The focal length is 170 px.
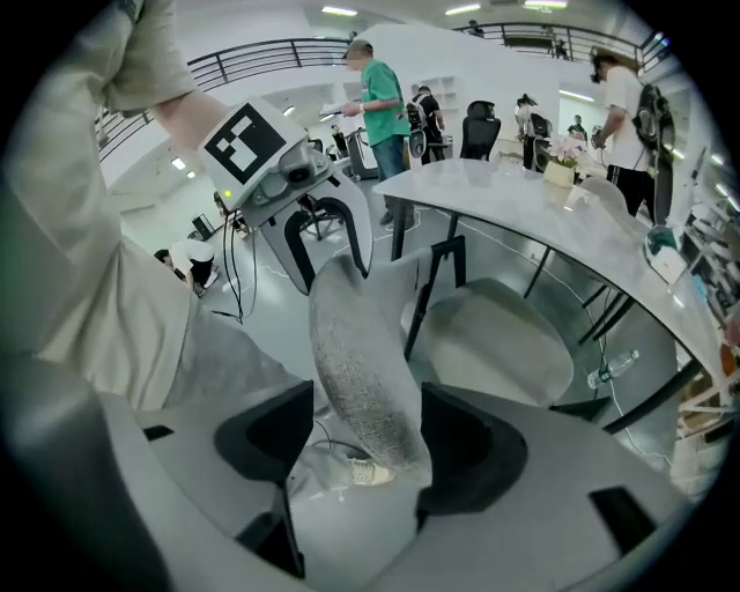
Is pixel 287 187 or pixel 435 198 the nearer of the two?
pixel 287 187

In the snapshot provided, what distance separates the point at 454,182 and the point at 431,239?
1.183 m

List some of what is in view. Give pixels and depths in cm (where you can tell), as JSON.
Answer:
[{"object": "chair", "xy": [377, 382]}, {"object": "seat", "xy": [494, 339]}, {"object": "floor", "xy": [260, 303], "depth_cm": 159.9}, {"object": "curved white tabletop", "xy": [542, 214]}, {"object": "bottle", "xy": [614, 367]}]

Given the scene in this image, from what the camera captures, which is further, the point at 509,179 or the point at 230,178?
the point at 509,179

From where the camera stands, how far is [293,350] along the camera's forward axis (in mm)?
1213

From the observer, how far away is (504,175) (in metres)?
0.450

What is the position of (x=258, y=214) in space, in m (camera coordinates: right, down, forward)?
(-0.110, -0.087, 0.151)

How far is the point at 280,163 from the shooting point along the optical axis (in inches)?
4.59

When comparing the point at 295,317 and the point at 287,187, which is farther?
the point at 295,317

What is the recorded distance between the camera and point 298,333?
129.8 centimetres

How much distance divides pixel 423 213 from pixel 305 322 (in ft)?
5.677

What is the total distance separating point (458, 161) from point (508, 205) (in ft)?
1.873

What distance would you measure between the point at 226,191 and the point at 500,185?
2.077ft

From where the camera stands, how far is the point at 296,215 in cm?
16.5

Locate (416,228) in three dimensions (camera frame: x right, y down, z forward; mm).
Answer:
(515, -739, 1693)

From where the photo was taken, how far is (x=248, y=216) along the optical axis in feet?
0.492

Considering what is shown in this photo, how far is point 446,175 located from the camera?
1.625 feet

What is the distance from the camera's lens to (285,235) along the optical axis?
16.4cm
